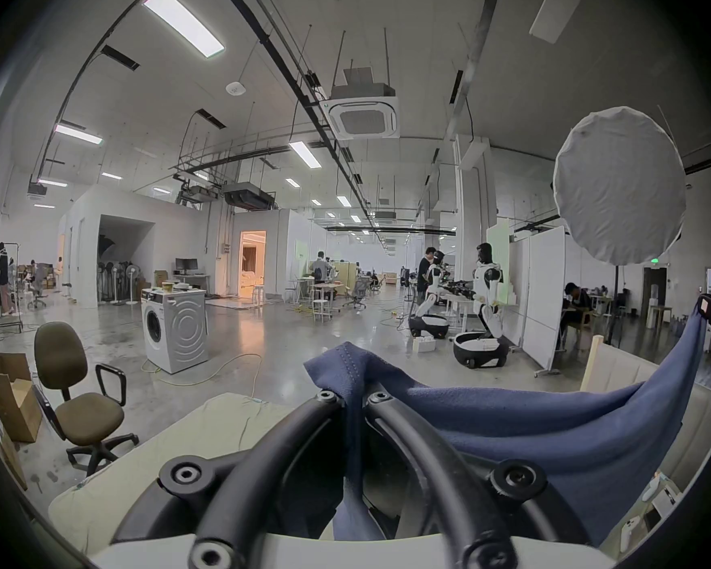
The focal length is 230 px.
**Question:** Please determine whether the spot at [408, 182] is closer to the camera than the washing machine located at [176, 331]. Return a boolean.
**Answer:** False

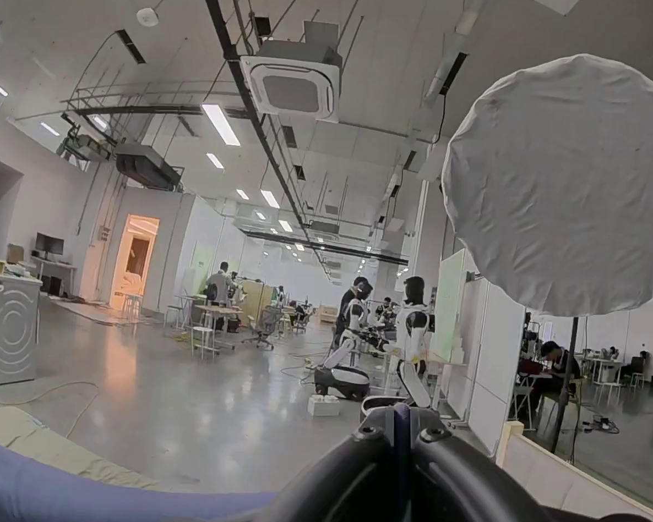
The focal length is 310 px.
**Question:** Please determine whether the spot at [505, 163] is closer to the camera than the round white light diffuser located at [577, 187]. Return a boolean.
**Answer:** False

